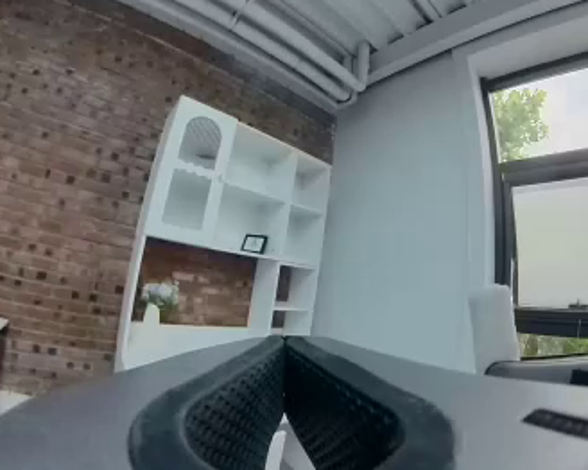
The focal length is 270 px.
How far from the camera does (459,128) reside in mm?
1343

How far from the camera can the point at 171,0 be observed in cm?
107.4

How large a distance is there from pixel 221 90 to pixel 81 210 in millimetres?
1066

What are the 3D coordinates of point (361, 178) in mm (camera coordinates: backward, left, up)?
(-1840, -475, 391)

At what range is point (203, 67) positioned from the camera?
1.405 meters

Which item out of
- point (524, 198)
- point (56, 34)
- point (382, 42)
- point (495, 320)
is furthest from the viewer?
point (382, 42)

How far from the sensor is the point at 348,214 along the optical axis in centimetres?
186.6

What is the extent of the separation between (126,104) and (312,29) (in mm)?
1382

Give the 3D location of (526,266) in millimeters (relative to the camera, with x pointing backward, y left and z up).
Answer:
(-1330, -1357, -219)

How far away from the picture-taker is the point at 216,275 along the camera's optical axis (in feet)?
4.906

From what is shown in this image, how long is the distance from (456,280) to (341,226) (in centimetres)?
84.7

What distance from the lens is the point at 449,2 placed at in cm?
121.4

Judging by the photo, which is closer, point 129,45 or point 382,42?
point 129,45

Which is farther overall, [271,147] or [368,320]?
[368,320]

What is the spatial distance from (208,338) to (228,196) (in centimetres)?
77.6

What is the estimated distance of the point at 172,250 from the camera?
133.8 centimetres

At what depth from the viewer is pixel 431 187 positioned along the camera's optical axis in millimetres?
1447

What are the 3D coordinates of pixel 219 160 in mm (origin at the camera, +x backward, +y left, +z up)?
(-1173, 341, 339)

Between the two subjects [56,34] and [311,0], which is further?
[311,0]

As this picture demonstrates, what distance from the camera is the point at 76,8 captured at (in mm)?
882

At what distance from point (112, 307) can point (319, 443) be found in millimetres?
1409

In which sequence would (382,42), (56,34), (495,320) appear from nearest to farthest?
1. (495,320)
2. (56,34)
3. (382,42)

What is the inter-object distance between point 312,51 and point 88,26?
129.8 centimetres
